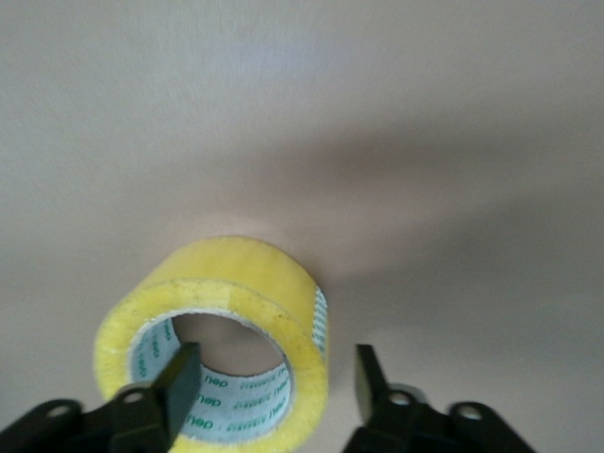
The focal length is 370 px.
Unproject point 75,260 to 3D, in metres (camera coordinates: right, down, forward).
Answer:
(-0.132, 0.019, 0.210)

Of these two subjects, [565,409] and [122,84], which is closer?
[122,84]

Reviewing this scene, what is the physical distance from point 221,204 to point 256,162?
29 mm

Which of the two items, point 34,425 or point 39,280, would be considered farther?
point 39,280

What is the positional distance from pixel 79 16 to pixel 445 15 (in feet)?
0.55

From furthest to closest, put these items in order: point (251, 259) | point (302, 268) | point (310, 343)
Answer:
point (302, 268), point (251, 259), point (310, 343)

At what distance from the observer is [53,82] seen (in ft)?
0.59

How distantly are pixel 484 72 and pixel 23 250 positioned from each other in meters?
0.26

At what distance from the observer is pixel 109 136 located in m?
0.18

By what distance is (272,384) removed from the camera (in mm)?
202

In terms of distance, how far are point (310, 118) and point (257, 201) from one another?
0.05 meters

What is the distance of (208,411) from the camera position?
0.19 meters

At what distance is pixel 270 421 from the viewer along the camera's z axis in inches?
6.94

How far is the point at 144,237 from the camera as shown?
20.2cm

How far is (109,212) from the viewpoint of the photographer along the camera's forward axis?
0.20m

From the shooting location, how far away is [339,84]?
17.0 cm

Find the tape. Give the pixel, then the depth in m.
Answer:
(226, 312), 0.149 m

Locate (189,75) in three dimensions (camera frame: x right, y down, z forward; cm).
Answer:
(-5.5, -7.3, 17.3)
